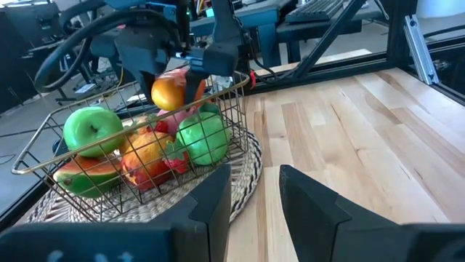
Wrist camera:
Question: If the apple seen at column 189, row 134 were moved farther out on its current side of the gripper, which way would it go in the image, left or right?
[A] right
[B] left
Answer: [B]

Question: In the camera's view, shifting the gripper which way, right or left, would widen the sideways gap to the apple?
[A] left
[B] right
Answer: [B]

